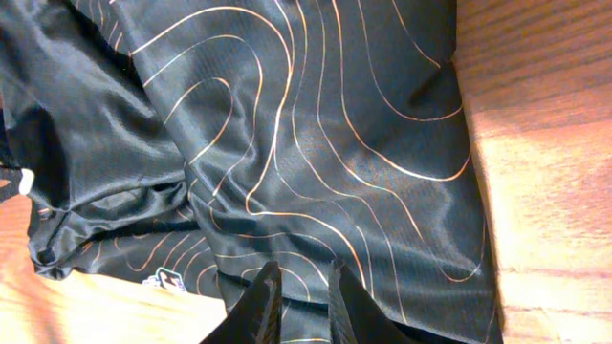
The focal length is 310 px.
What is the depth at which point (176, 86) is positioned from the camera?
162mm

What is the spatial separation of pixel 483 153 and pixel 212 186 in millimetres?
138

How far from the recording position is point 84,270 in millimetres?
310

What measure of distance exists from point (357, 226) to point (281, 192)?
4.3 centimetres

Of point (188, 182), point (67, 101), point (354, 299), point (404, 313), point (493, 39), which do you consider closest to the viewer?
point (354, 299)

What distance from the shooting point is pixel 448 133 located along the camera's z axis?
0.451 feet

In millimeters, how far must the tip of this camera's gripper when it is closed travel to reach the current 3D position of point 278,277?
16

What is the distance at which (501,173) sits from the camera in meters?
0.142

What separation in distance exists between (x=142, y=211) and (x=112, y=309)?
0.550 ft

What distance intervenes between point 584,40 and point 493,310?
0.412ft

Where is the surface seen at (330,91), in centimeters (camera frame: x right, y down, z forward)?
(1.2, -3.6, 14.1)

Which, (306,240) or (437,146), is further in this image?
(306,240)

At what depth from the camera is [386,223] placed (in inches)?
6.05

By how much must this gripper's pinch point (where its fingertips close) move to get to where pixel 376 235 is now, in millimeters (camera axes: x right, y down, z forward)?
(37, -2, 62)

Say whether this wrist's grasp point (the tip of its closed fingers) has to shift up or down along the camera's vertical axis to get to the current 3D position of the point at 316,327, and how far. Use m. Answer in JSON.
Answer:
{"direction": "down", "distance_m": 0.059}

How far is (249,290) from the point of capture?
7.2cm

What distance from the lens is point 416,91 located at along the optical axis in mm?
134

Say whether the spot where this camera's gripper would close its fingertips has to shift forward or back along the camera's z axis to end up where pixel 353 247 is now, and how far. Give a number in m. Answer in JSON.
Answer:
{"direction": "forward", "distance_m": 0.068}

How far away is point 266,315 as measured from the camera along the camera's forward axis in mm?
63

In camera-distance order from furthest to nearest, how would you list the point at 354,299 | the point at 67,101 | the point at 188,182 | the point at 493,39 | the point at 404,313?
1. the point at 67,101
2. the point at 188,182
3. the point at 404,313
4. the point at 493,39
5. the point at 354,299

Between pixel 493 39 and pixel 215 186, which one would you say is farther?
pixel 215 186

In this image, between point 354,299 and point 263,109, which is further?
point 263,109

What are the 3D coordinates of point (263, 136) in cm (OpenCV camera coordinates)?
(-2.0, -1.7, 15.7)

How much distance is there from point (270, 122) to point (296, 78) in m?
0.025

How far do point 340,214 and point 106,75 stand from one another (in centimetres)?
18.2

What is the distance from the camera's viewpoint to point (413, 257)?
15.3cm

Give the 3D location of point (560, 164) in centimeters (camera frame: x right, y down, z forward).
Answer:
(11.1, -0.2, 13.2)
